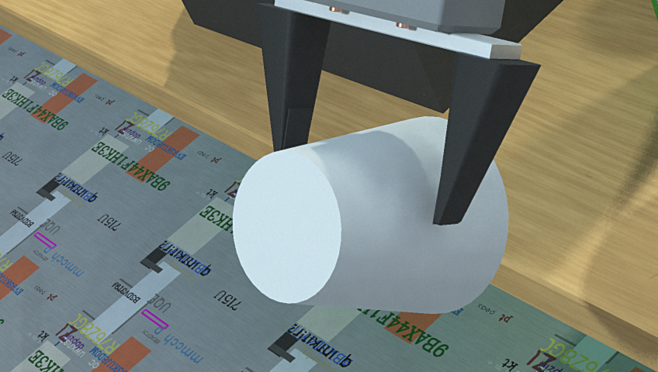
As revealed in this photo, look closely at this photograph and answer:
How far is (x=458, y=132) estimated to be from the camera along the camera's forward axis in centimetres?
57.0

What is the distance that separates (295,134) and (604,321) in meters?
0.23

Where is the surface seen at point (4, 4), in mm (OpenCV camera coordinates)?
(-259, -145, 1277)

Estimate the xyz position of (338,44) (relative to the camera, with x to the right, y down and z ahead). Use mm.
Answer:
(6, -88, 994)

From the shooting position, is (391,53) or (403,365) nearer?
(391,53)

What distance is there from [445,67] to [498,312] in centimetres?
97.3

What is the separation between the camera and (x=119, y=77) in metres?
1.15

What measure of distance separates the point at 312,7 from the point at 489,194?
100 mm

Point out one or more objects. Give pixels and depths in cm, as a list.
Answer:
- cup (367, 224): 57.6 cm

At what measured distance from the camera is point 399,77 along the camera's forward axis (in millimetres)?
964

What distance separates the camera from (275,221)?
591 mm

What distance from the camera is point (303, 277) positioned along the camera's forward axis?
58.2 cm

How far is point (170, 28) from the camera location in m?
1.15

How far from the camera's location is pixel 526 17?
977mm

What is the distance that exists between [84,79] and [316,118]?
169.8cm

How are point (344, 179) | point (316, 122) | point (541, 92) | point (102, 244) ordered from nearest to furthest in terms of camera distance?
point (344, 179)
point (541, 92)
point (316, 122)
point (102, 244)

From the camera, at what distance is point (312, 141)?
38.70 inches

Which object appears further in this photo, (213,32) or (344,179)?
(213,32)
